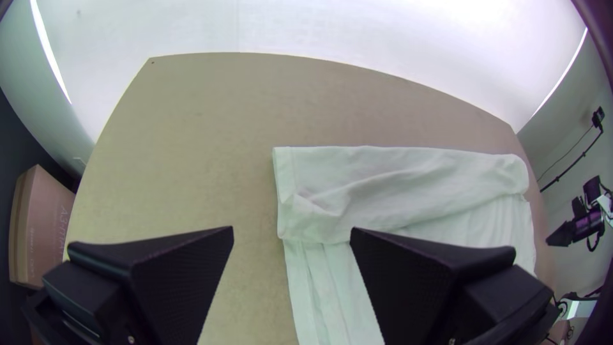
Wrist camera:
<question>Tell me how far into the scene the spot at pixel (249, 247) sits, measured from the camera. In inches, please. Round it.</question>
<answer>Roughly 9 inches from the viewpoint.</answer>
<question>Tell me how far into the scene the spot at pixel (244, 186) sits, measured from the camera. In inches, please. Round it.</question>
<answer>Roughly 10 inches from the viewpoint.</answer>
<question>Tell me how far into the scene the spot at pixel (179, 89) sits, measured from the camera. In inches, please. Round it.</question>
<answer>Roughly 13 inches from the viewpoint.</answer>
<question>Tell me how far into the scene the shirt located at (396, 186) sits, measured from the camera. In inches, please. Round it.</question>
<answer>Roughly 11 inches from the viewpoint.</answer>
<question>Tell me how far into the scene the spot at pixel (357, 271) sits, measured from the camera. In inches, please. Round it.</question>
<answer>Roughly 9 inches from the viewpoint.</answer>
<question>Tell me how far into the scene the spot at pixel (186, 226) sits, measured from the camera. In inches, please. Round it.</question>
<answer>Roughly 9 inches from the viewpoint.</answer>
